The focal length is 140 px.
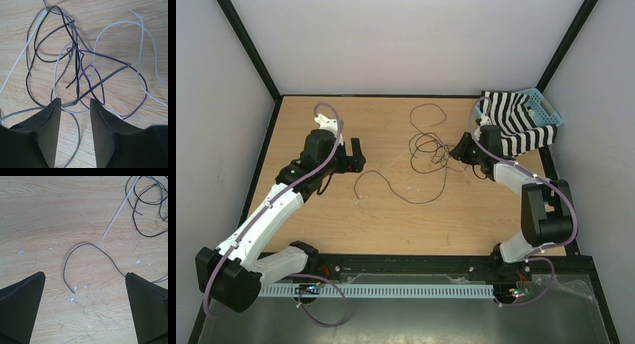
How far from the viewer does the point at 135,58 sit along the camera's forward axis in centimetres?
19.1

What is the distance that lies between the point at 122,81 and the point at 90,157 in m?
0.133

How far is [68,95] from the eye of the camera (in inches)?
9.48

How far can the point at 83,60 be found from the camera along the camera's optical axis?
8.90 inches

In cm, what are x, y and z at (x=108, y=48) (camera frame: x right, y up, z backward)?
(3.5, 5.3, -20.7)

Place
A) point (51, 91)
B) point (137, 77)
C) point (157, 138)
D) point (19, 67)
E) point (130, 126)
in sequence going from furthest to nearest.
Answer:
point (19, 67), point (51, 91), point (137, 77), point (130, 126), point (157, 138)

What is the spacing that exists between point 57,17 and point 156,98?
208 mm

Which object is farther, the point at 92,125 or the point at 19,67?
the point at 19,67

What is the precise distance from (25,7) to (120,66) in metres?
0.234

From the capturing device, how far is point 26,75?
0.934 feet

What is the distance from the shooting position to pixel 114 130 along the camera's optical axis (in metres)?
0.066

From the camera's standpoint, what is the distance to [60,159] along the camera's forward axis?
25.3 centimetres

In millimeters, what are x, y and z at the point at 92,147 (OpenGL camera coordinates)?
(12, -102, -224)

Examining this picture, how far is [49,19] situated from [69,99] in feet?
0.499

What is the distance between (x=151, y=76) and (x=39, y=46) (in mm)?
204

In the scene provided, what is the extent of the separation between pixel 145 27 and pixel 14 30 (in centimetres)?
26.3

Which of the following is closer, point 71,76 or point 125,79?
point 125,79

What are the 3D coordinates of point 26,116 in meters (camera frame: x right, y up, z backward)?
(-0.126, -0.069, -0.289)

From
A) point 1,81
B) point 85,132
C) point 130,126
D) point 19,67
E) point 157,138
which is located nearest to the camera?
point 157,138

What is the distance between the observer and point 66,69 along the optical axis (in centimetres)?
24.1

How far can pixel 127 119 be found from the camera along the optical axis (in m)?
0.199

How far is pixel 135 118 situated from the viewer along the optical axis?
0.194m

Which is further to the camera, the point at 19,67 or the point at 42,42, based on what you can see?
the point at 19,67
